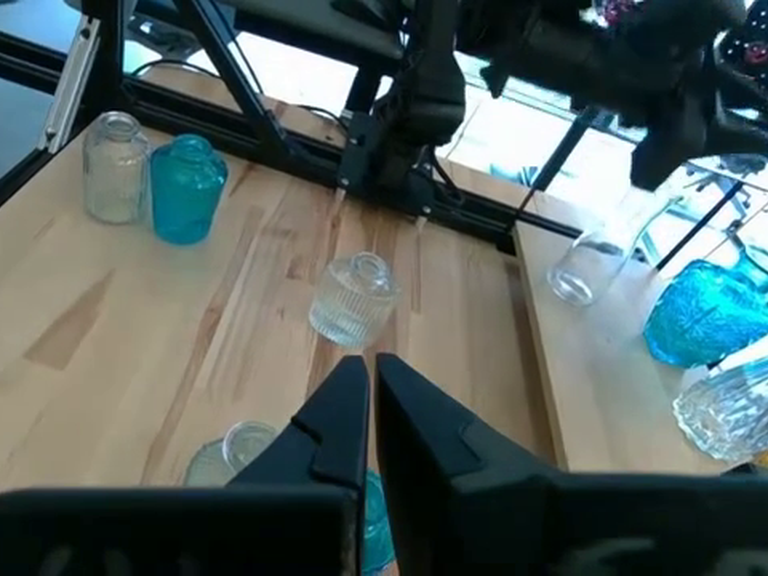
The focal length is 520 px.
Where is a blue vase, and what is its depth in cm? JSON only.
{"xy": [714, 314], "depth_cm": 46.7}
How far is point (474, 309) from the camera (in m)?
0.569
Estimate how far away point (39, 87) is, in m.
0.625
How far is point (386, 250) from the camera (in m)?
0.602
